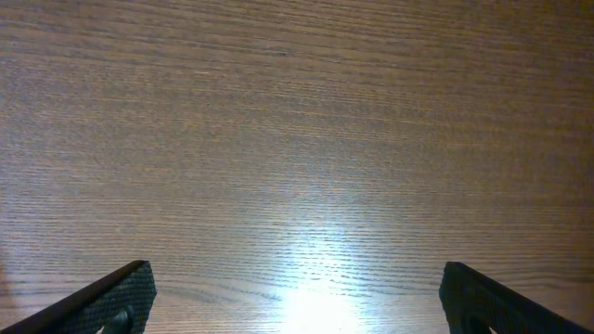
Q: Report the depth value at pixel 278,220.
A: 219 mm
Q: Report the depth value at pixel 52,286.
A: 208 mm
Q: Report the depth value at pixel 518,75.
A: 214 mm
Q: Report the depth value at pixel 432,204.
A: 235 mm
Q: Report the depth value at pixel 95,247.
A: 205 mm
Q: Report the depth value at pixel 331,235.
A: 230 mm
